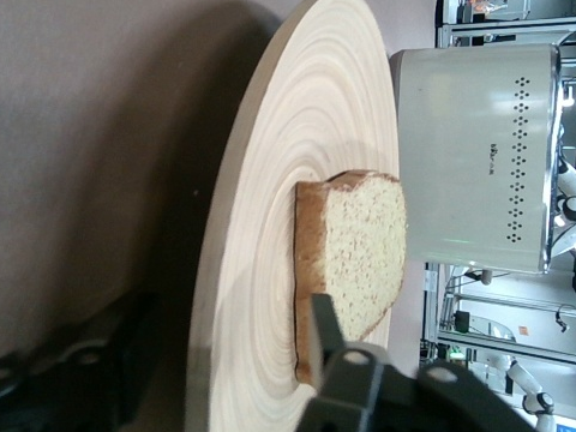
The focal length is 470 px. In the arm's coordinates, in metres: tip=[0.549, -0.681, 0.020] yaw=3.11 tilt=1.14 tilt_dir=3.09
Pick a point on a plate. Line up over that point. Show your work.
Plate: pixel (282, 227)
Where the gripper would land: (232, 334)
Gap right in the picture ~ 0.047 m
Gap up in the picture ~ 0.028 m
Picture right, in the arm's axes = (cos(yaw), sin(yaw)) = (cos(3.11), sin(3.11)) = (-1.000, 0.032)
Picture up, in the arm's axes = (-sin(yaw), cos(yaw)) = (-0.032, -1.000)
Move = gap right * picture right + gap up * picture up = 0.047 * (-1.000, 0.032) + 0.028 * (-0.032, -1.000) = (-0.048, -0.026) m
New position = tip + move = (0.549, -0.681) + (-0.048, -0.026) = (0.501, -0.707) m
Length of the move = sqrt((-0.048)**2 + (-0.026)**2) = 0.055 m
Lined up before moving (within 0.02 m)? 0.055 >= 0.02, so no
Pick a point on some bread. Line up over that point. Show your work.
Bread: pixel (365, 239)
Where the gripper would land: (232, 334)
Gap right in the picture ~ 0.115 m
Gap up in the picture ~ 0.007 m
Picture right, in the arm's axes = (cos(yaw), sin(yaw)) = (cos(3.11), sin(3.11)) = (-1.000, 0.032)
Picture up, in the arm's axes = (-sin(yaw), cos(yaw)) = (-0.032, -1.000)
Move = gap right * picture right + gap up * picture up = 0.115 * (-1.000, 0.032) + 0.007 * (-0.032, -1.000) = (-0.115, -0.003) m
New position = tip + move = (0.549, -0.681) + (-0.115, -0.003) = (0.434, -0.684) m
Length of the move = sqrt((-0.115)**2 + (-0.003)**2) = 0.115 m
Lined up before moving (within 0.02 m)? 0.115 >= 0.02, so no
